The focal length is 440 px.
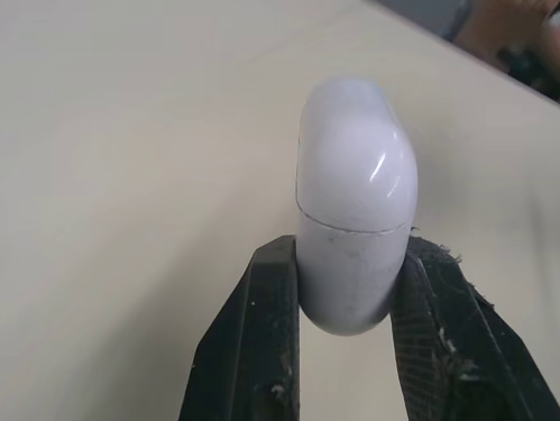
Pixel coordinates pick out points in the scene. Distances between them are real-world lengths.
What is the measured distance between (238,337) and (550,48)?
43.07 inches

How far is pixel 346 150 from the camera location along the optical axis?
0.229 ft

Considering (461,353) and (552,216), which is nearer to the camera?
(461,353)

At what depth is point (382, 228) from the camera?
7.1cm

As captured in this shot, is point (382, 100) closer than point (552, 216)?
Yes

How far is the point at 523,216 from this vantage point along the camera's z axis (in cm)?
31.8

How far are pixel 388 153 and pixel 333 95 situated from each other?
0.054 feet

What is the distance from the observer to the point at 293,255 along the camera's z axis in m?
0.081

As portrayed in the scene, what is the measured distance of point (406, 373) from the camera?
2.81 inches

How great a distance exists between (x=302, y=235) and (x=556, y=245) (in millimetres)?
294

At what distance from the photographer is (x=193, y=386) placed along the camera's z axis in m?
0.060

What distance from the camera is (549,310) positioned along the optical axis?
0.247 m

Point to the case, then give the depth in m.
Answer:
(354, 218), 0.071 m

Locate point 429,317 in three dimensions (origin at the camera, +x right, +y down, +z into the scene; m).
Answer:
(0.022, 0.016, 0.064)

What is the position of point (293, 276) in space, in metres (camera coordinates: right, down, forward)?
(0.002, 0.011, 0.076)

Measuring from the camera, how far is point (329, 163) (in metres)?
0.070

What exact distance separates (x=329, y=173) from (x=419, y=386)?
36mm
